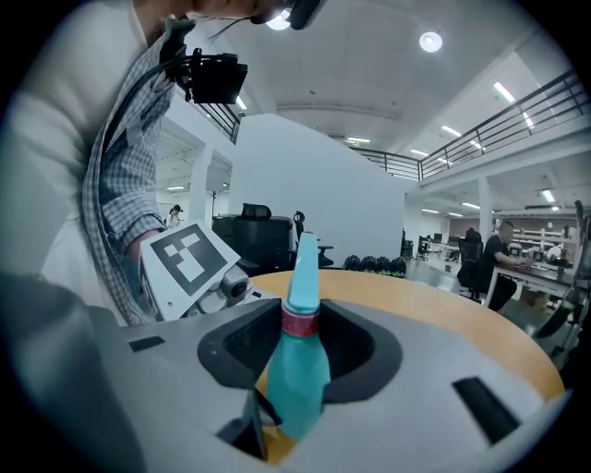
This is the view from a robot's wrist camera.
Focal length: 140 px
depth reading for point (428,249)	12.2 ft
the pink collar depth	0.3 ft
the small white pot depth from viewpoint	no small white pot in this image
